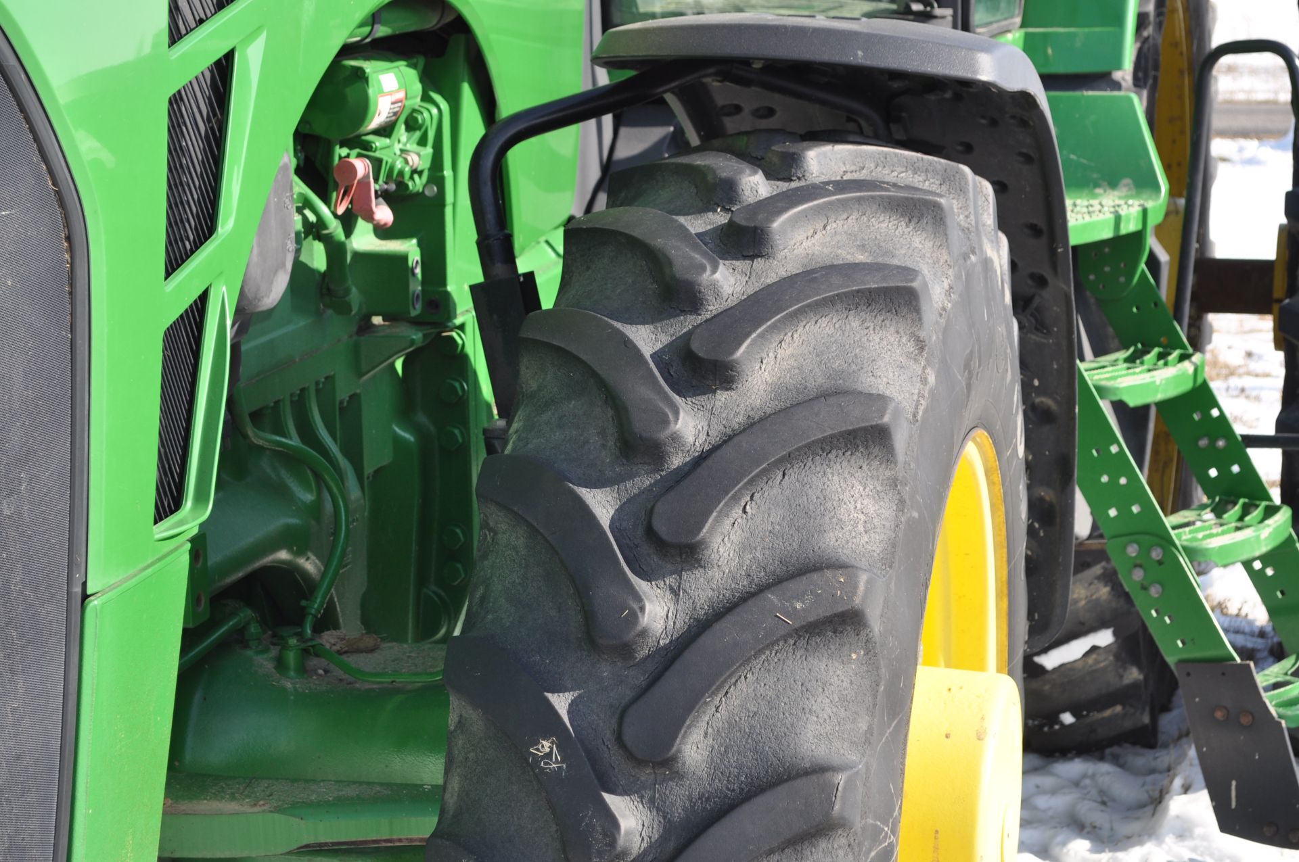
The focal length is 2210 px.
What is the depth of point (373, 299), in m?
4.406
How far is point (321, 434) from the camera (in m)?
4.282
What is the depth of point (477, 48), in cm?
443.7
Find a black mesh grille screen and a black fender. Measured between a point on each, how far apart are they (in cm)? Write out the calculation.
Black mesh grille screen: pixel (177, 406), depth ≈ 336.8 cm
Black fender: pixel (937, 122), depth ≈ 420.5 cm
Gap in the image plane ≈ 138.0 cm
Depth gap = 420.5 - 336.8 = 83.7 cm
Straight-line distance = sqrt(gap in the image plane^2 + depth gap^2) = sqrt(138.0^2 + 83.7^2) = 161.4 cm
